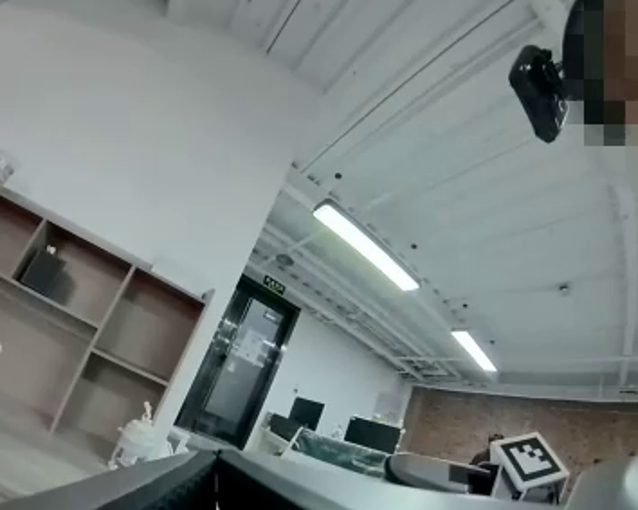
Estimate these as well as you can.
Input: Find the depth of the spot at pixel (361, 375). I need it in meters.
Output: 4.620
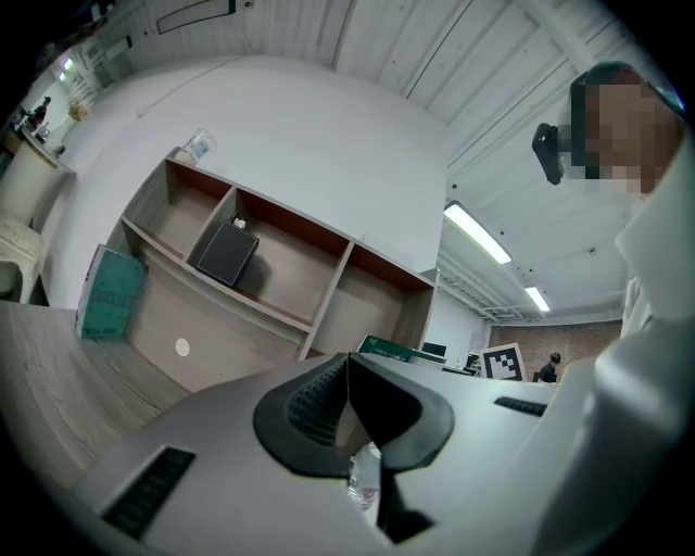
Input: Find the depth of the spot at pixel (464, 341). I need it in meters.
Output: 3.611
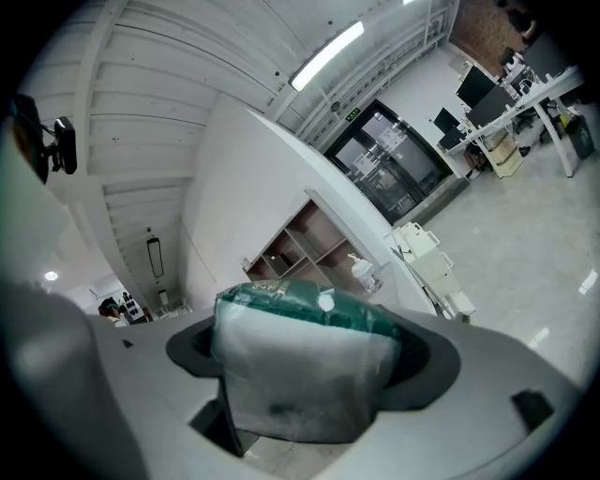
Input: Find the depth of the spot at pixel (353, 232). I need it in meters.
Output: 0.780
